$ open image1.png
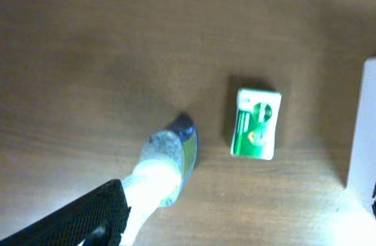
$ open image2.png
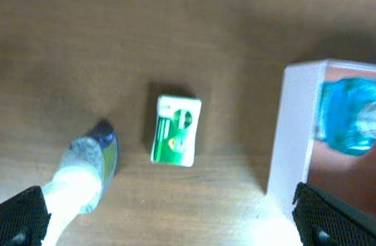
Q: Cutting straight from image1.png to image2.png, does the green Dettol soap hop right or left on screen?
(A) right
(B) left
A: B
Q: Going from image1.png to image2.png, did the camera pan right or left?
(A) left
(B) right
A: B
